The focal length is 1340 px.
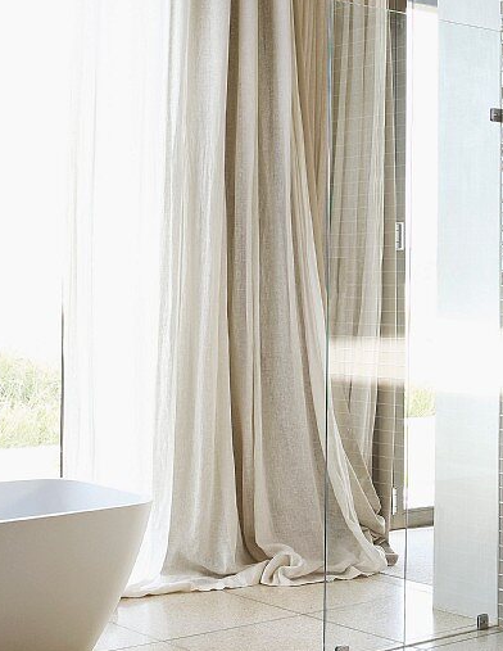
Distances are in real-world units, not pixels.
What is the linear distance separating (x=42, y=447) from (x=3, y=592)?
1275 millimetres

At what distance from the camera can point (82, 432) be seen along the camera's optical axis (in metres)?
4.54

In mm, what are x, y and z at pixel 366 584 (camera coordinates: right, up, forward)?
(320, -716, 3777)

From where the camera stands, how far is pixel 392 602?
11.7 ft

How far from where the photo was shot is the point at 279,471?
496cm

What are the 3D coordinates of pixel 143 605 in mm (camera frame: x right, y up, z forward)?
(-356, -919, 4531)

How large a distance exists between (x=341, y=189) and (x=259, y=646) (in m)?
1.38

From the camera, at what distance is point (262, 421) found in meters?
4.94

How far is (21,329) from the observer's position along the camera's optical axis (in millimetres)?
4737

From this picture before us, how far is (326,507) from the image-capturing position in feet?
12.6

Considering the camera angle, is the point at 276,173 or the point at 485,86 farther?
the point at 276,173

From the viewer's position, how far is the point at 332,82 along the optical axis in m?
3.68

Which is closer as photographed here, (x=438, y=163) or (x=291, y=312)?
(x=438, y=163)

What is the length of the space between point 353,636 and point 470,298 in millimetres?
1070

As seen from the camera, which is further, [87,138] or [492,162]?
[87,138]

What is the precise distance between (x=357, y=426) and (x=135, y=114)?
1.50 metres

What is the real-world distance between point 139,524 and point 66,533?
252 millimetres

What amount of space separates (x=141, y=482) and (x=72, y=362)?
502mm

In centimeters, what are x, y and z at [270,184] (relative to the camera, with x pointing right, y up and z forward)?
(7, 53, 497)

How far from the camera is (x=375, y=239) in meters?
3.56

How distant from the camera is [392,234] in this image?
3.51 metres
